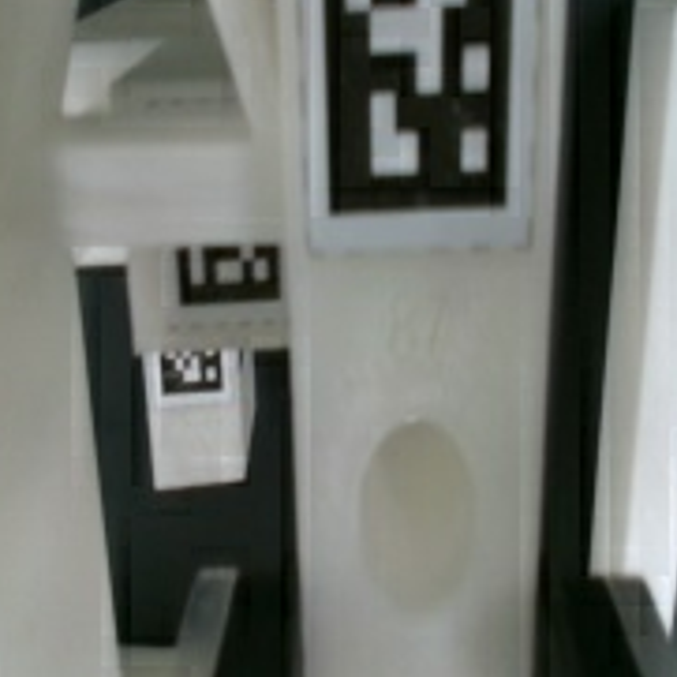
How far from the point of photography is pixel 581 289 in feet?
0.71

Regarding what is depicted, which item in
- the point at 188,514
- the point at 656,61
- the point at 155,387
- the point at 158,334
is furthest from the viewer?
the point at 188,514

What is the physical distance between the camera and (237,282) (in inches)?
4.83

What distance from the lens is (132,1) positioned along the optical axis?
17.6cm

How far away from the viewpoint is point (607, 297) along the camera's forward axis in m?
0.22

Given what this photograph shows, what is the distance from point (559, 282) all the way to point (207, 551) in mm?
155

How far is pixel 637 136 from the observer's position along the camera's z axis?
19.1 centimetres

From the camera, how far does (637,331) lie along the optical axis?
19.4 centimetres

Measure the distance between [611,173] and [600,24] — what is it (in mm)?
31

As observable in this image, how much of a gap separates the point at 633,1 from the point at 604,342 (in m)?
0.07

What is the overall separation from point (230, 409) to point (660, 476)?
0.15 metres

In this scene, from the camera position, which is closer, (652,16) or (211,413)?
(652,16)

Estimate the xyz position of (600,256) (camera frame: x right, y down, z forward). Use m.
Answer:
(0.097, -0.017, 0.214)

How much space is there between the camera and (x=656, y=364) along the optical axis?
18.9cm

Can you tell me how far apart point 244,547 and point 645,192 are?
0.17 meters

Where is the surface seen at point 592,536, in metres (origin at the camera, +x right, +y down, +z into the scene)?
(0.104, 0.046, 0.239)

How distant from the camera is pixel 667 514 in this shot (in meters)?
0.20

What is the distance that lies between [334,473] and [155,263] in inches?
2.61

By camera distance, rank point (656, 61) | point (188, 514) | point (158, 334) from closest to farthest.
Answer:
point (158, 334) < point (656, 61) < point (188, 514)

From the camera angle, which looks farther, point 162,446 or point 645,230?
point 162,446

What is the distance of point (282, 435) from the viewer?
241 mm

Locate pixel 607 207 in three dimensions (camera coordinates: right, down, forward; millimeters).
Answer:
(98, -27, 210)

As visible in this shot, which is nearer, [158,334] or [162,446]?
[158,334]
